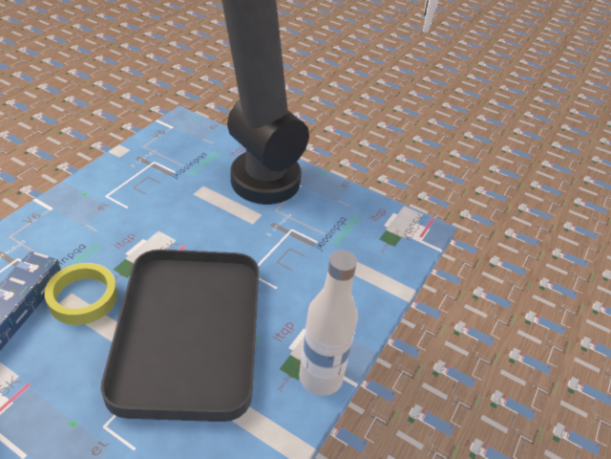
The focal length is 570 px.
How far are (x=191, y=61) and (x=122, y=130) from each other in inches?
24.16

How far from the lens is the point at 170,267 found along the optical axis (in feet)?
2.940

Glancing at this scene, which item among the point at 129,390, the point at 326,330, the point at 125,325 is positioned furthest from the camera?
the point at 125,325

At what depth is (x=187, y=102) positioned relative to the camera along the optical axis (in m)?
2.409

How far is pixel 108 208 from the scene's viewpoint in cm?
98.3

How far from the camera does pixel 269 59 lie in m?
0.845

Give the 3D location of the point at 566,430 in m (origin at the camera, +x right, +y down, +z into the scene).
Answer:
(0.657, 0.507, 1.468)

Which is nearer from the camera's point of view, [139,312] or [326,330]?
[326,330]

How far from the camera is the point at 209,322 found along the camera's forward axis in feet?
2.713

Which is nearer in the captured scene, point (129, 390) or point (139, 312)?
point (129, 390)

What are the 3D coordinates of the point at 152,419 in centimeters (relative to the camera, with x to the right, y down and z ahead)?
(-19.3, 23.8, 71.6)

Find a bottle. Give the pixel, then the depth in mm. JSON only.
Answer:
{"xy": [330, 328], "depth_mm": 664}

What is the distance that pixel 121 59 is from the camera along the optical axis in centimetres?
262.4

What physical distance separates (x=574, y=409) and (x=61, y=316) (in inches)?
51.59

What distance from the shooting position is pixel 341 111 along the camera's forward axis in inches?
96.76

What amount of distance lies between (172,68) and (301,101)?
62.8 centimetres

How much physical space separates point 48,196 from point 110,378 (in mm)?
402

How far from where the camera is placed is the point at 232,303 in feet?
2.807
